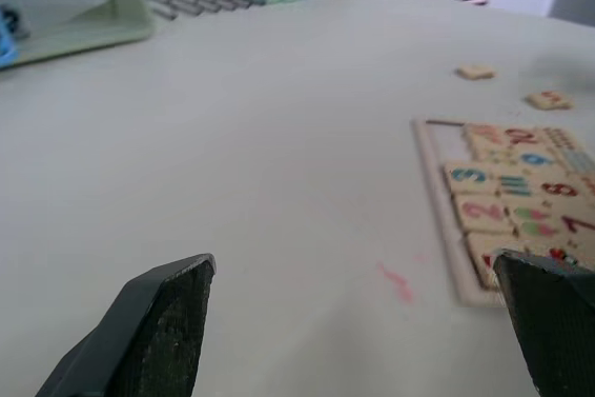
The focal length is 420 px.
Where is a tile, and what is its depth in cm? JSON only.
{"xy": [480, 213], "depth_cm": 22.9}
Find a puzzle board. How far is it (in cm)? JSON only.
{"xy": [522, 189], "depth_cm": 25.4}
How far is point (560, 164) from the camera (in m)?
0.28
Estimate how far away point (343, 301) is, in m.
0.18
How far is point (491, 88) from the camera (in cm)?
40.3
